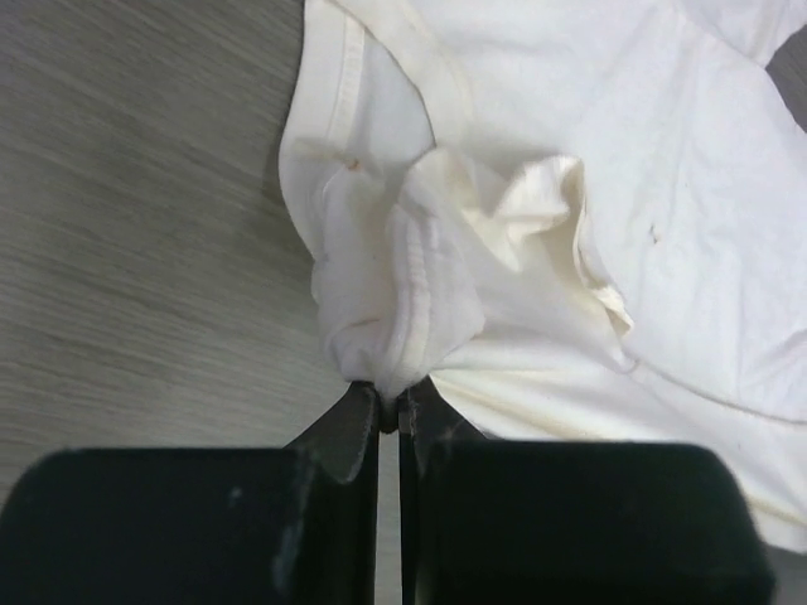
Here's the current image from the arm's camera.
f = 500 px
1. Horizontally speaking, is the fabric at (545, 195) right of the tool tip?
Yes
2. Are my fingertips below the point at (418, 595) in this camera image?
No.
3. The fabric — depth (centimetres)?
The fabric sits about 26.9 cm away.
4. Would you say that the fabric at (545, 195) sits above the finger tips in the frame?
Yes.
